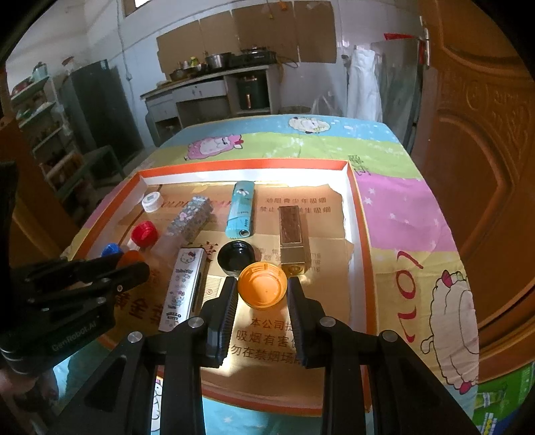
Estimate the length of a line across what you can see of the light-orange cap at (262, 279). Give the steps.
Physical span ≈ 3.1 cm
Edge pixels: (262, 261), (262, 310)
Span in the image = 310 - 261 = 49 px
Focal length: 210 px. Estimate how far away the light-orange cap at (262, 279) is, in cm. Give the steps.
Distance = focal length * physical span / span in the image = 210 * 3.1 / 49 = 13.3 cm
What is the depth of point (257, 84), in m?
1.284
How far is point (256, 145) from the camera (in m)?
0.329
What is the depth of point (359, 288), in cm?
13.3
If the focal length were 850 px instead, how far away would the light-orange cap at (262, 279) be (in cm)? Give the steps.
Distance = focal length * physical span / span in the image = 850 * 3.1 / 49 = 53.8 cm
